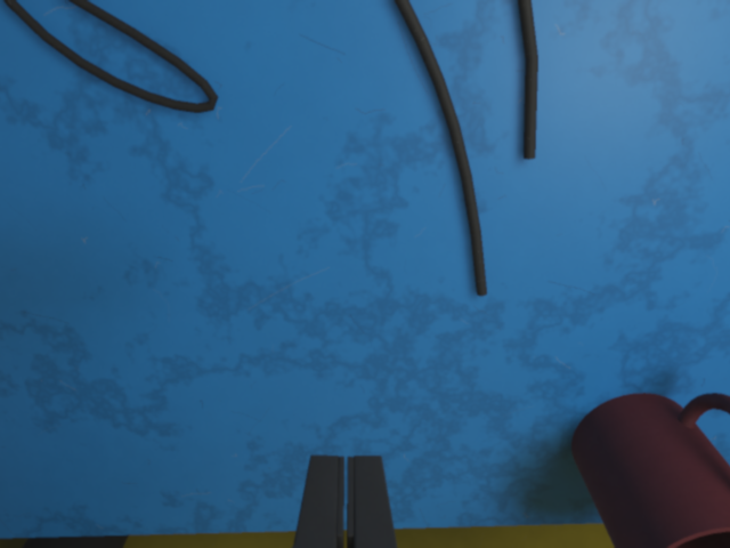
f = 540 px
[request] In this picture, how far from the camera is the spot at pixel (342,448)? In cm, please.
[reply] Roughly 40.4cm
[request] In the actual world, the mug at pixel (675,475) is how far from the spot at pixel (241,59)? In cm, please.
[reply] Roughly 33.5cm
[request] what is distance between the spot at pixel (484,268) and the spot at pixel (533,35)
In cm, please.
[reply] Roughly 13.1cm
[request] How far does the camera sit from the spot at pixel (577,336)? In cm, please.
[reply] Roughly 36.1cm
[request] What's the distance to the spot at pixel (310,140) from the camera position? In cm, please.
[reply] Roughly 31.0cm
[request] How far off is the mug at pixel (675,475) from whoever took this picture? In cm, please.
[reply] Roughly 31.4cm
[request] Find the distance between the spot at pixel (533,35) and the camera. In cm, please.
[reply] Roughly 28.1cm
